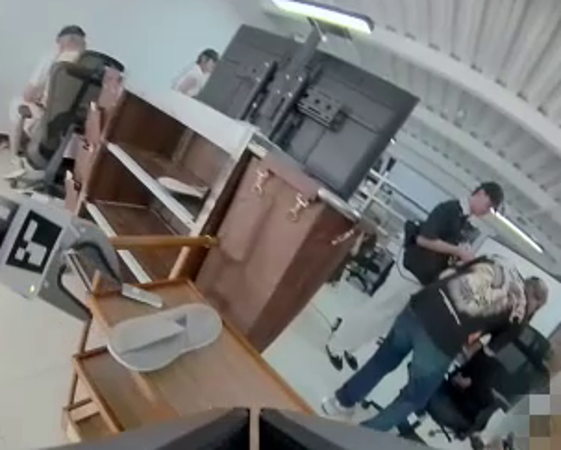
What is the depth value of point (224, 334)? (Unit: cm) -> 66.4 centimetres or so.
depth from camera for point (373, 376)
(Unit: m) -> Point (373, 376) sits about 1.479 metres away.
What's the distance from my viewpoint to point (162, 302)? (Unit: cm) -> I'd say 60.5 centimetres.
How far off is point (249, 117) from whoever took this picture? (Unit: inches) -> The depth is 59.5 inches.
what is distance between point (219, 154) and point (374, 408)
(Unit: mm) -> I'd say 1993 millimetres.
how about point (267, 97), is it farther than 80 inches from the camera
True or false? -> False
